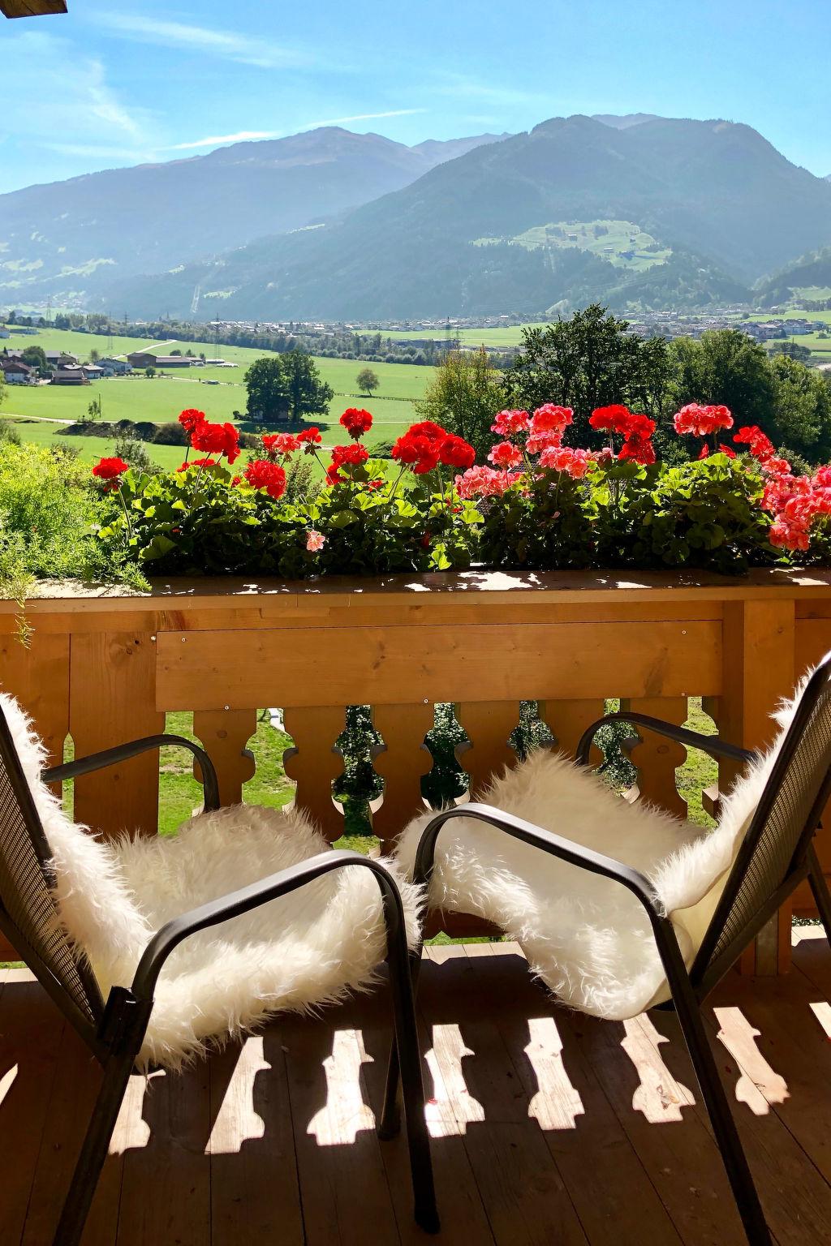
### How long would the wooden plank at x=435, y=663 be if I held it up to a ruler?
A ruler laid along the wooden plank at x=435, y=663 would read about 1.26 m.

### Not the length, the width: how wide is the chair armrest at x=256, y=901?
For the chair armrest at x=256, y=901, the width is 0.04 m.

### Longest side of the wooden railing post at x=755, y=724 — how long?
At its longest, the wooden railing post at x=755, y=724 measures roughly 0.84 m.

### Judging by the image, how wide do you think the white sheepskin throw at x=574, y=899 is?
The width across the white sheepskin throw at x=574, y=899 works out to 0.60 m.

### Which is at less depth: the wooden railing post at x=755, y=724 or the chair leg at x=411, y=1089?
Comparing the wooden railing post at x=755, y=724 and the chair leg at x=411, y=1089, the smaller distance from the camera belongs to the chair leg.

